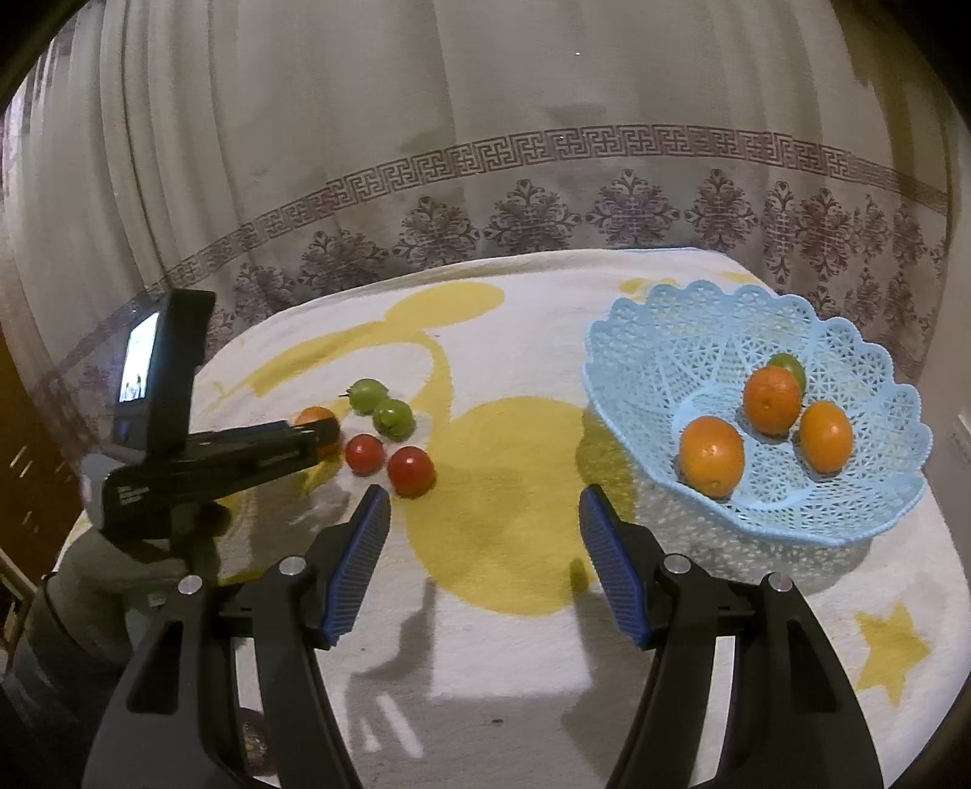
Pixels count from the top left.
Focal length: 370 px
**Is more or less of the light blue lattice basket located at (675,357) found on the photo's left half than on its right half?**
less

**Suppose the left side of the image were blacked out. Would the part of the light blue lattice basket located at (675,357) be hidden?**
no

